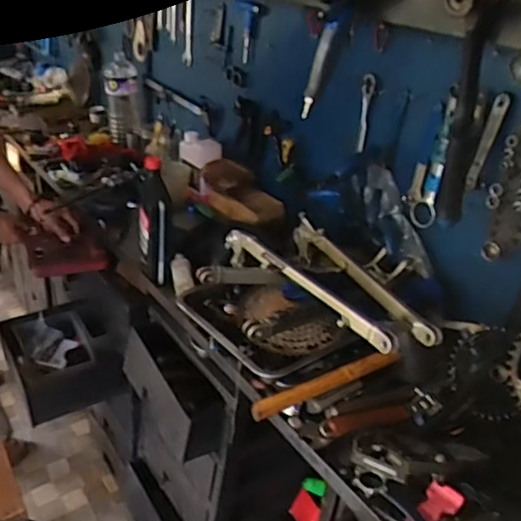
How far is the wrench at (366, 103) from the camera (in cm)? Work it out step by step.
Opposite edges: (370, 72), (363, 151)
Real span across the view ≈ 16.5 cm
Apparent span = √((370 − 363)² + (151 − 72)²) = 79 px
Focal length ≈ 560 px
Distance from the camera = focal length × real span / apparent span = 560 × 16.5 / 79 = 117.0 cm
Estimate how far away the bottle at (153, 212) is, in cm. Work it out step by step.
Opposite edges: (155, 156), (154, 283)
Real span across the view ≈ 26.8 cm
Apparent span = √((155 − 154)² + (283 − 156)²) = 127 px
Distance from the camera = focal length × real span / apparent span = 560 × 26.8 / 127 = 118.2 cm
